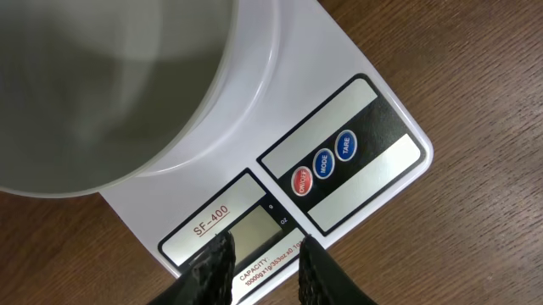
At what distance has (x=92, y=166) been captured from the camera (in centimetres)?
10.2

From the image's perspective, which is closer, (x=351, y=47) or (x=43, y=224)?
(x=351, y=47)

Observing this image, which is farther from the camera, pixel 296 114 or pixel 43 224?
pixel 43 224

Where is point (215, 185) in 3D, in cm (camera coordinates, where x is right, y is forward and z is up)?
(-2.9, 14.4, -1.7)

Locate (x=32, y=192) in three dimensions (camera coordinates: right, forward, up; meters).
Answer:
(-0.073, 0.084, -0.012)

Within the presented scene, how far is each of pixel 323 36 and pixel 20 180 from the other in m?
0.133

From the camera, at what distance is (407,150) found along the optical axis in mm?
139

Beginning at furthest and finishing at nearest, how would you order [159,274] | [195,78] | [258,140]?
[159,274] → [258,140] → [195,78]

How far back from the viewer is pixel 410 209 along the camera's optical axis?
6.19 inches

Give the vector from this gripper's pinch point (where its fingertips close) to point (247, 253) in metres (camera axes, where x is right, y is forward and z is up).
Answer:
(-0.012, 0.055, -0.021)

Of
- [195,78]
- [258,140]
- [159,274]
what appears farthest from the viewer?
[159,274]

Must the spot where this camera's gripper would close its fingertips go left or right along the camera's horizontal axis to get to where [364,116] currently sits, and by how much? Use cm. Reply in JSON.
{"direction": "right", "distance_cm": 4.7}

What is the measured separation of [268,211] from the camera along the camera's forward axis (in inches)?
5.75

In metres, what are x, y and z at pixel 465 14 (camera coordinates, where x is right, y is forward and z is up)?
(0.105, 0.147, 0.075)

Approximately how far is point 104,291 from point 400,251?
0.189 m

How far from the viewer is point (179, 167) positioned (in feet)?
0.471

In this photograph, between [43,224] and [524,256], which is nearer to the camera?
[524,256]

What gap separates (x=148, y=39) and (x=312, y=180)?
0.337 feet

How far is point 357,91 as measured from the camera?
135mm

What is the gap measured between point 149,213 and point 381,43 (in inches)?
6.20

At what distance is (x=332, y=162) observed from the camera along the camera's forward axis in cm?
14.1

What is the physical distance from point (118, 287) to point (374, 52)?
21.5 cm

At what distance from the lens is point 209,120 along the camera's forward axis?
0.407 feet

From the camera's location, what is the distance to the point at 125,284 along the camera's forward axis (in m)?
0.178

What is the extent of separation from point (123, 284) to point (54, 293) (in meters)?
0.050

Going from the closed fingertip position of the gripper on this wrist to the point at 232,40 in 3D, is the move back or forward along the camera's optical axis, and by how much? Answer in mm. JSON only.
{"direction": "back", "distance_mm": 20}

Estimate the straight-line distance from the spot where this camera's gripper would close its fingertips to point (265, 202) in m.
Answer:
0.050
